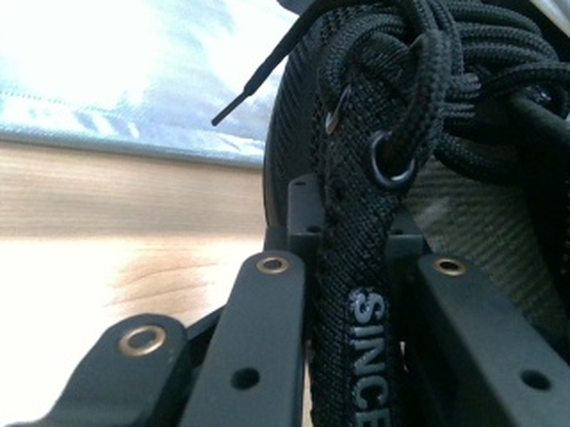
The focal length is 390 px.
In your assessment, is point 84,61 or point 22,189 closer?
point 22,189

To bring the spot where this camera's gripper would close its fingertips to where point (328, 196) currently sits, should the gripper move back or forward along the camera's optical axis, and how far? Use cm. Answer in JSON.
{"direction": "back", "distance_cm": 2.7}

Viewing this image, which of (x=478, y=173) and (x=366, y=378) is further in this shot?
(x=478, y=173)

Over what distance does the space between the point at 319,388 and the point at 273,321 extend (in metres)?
0.022

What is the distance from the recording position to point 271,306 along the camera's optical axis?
0.066 meters

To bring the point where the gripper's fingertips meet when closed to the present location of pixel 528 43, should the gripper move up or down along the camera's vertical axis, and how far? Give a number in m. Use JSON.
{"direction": "up", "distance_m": 0.046}

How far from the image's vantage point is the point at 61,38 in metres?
0.250

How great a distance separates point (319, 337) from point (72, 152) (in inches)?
7.34

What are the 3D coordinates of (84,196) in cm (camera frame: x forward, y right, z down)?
(19.7, -9.8, -0.8)

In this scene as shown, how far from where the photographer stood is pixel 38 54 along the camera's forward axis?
0.764 feet

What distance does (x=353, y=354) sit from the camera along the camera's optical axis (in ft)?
0.240

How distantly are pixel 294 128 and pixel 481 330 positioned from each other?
9.1 cm

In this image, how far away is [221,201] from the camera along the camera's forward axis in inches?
9.64

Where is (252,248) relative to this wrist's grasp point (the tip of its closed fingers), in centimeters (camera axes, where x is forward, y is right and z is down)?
(12.5, -3.8, 1.9)

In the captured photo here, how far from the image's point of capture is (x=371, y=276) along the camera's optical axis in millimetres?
77

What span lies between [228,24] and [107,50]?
0.514ft

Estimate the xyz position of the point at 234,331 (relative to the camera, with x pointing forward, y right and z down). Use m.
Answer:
(0.061, -0.008, 0.019)

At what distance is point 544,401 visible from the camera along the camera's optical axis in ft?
0.149

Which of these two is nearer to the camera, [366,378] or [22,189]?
[366,378]

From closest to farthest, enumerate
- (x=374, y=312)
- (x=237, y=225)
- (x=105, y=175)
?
(x=374, y=312), (x=105, y=175), (x=237, y=225)

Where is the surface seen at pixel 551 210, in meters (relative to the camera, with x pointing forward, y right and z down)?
(0.095, 0.069, -0.001)

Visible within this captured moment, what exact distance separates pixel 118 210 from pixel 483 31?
17.9cm

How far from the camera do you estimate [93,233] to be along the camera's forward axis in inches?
7.43

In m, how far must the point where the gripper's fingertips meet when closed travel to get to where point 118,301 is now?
0.119

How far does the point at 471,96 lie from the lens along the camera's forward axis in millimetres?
90

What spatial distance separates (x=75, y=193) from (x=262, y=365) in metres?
0.176

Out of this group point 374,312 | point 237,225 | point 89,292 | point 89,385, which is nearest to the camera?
point 89,385
